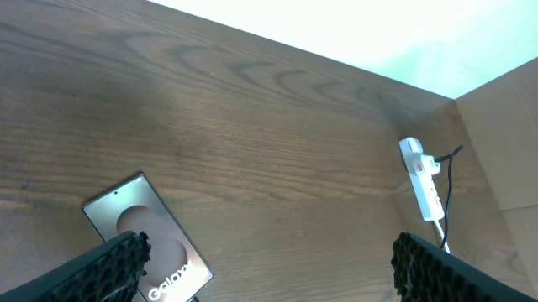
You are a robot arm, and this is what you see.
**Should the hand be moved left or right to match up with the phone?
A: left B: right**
A

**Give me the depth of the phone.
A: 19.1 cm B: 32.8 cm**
B

